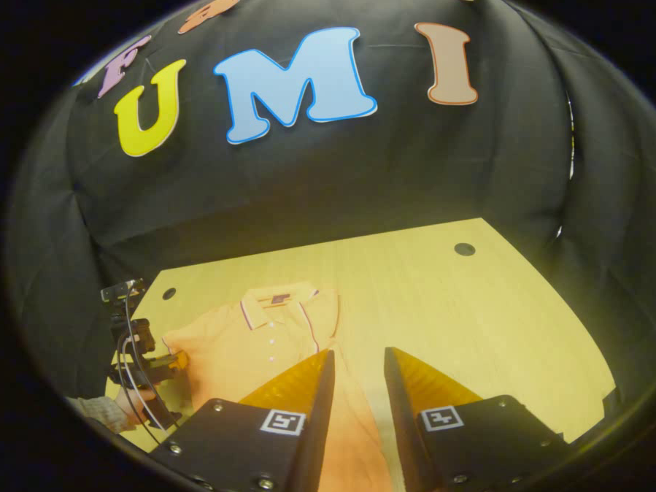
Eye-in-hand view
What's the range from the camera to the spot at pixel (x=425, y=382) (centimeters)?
9 cm
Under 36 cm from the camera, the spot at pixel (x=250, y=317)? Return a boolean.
false
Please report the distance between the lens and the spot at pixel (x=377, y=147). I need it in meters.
0.52 m
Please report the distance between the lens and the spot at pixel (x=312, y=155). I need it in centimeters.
53 cm
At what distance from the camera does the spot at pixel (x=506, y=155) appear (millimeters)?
469 mm
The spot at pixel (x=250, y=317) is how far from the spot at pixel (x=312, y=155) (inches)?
18 in
